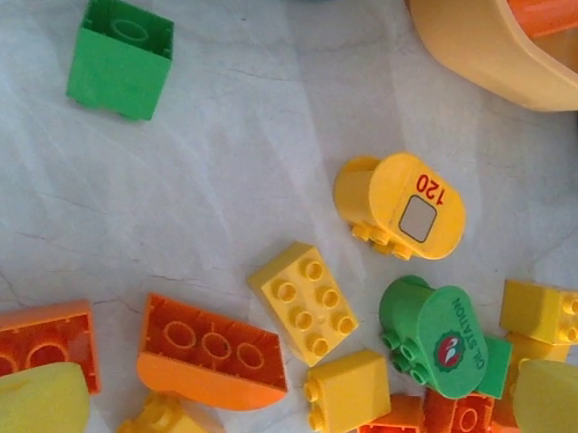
From the camera's view, which of left or right makes the statement 'the yellow six-stud brick @ (306, 301) lies to the ___ of the red-orange sloped brick @ (211, 353)' true?
right
From which side of the photo should a sideways-moving cover start so that the red-orange sloped brick @ (211, 353) stays visible longer than the small yellow block @ (348, 391), left or right?
right
If you cropped rows off the bottom of the photo one at a time, which of the yellow six-stud brick @ (306, 301) or the small yellow block @ (348, 391) would disappear first?
the small yellow block
